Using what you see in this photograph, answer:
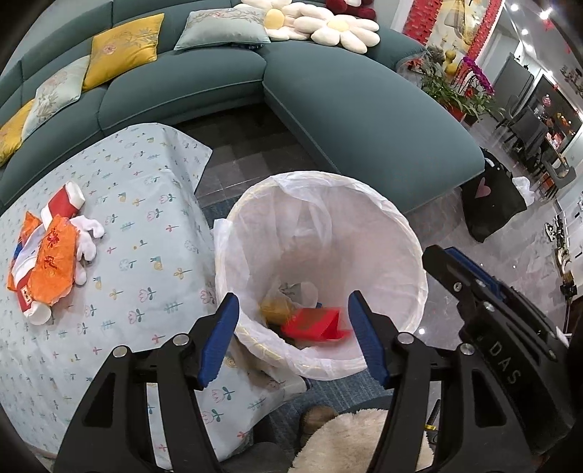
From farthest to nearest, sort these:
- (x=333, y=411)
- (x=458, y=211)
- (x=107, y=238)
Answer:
(x=458, y=211)
(x=333, y=411)
(x=107, y=238)

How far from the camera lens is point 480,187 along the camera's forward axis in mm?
847

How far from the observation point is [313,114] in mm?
561

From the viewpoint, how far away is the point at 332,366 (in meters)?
0.175

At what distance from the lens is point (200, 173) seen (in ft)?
1.588

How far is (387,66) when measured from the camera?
3.007 feet

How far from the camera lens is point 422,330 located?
0.668 metres

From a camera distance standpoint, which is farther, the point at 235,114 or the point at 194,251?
the point at 235,114

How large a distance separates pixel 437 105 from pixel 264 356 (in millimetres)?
1054

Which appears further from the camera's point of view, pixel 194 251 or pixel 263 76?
pixel 263 76

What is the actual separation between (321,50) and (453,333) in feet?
4.485

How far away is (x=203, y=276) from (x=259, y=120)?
3.423ft

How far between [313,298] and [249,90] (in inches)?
32.35

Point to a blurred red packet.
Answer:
(313,324)

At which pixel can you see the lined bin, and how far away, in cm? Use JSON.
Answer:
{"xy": [404, 233], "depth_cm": 27.0}

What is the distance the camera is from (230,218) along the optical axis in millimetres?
237

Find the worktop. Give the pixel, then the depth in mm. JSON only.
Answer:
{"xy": [145, 204], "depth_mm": 262}

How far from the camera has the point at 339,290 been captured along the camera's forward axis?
16.21 inches

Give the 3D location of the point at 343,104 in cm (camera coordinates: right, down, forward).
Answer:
(13.9, -36.2, 52.9)

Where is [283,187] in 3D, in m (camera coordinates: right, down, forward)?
(-0.011, -0.061, 0.273)
